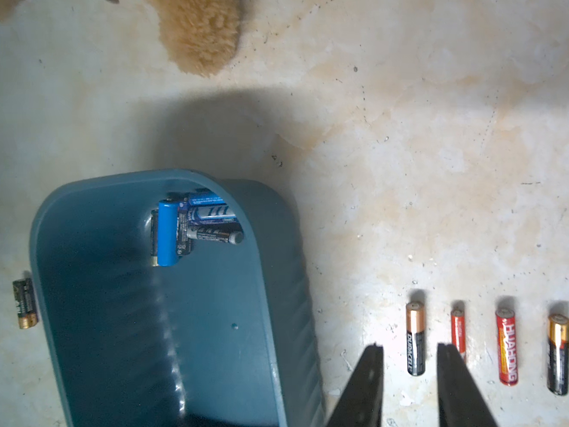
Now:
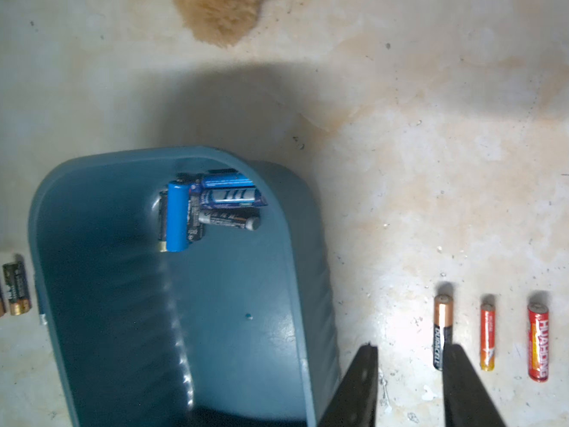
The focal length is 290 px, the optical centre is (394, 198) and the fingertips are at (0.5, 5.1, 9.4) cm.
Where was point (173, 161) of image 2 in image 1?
[161, 182]
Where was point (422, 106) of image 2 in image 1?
[388, 123]
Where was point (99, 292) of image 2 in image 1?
[96, 305]
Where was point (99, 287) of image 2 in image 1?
[96, 300]
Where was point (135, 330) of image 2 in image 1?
[129, 341]
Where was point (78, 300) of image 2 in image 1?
[74, 313]
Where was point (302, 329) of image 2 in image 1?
[273, 340]
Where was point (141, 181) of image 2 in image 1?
[134, 200]
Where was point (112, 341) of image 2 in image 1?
[107, 351]
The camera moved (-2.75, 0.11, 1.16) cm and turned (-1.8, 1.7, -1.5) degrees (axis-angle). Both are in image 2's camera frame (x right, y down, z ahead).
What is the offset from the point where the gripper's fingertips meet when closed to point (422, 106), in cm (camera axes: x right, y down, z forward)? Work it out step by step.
In image 1: (388, 123)
Lens distortion: small
Without the rotation = (388, 123) rotated by (1.8, -1.7, 1.5) degrees = (381, 113)
Shift in x = 381 - 422 = -41 px
Pixels from centre = 381 - 394 = -13 px
Depth = (focal length * move right - pixels from centre * move ahead) / shift = (290 * (-2.75) - (-13) * 1.16) / (-41) = (-797.5 - (-15.08)) / (-41) = -782.42 / (-41) = 19.1 cm
Right of the camera ≈ 1.8 cm
Down from the camera ≈ -5.7 cm
From the fingertips = (right, down, depth) - fingertips = (1.8, -5.7, 19.1) - (0.5, 5.1, 9.4) = (1.3, -10.8, 9.7) cm
Is that point where the fingertips would close? no
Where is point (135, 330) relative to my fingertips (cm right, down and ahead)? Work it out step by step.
In image 1: (129, 341)
Lens distortion: small
Without the rotation = (129, 341) rotated by (1.8, -1.7, 1.5) degrees = (113, 327)
Shift in x = 113 - 135 = -22 px
Pixels from centre = 113 - 394 = -281 px
Depth = (focal length * move right - pixels from centre * move ahead) / shift = (290 * (-2.75) - (-281) * 1.16) / (-22) = (-797.5 - (-325.96)) / (-22) = -471.54 / (-22) = 21.4 cm
Right of the camera ≈ -19.3 cm
Down from the camera ≈ 9.2 cm
From the fingertips = (right, down, depth) - fingertips = (-19.3, 9.2, 21.4) - (0.5, 5.1, 9.4) = (-19.8, 4.1, 12.0) cm
Is that point where the fingertips would close? no
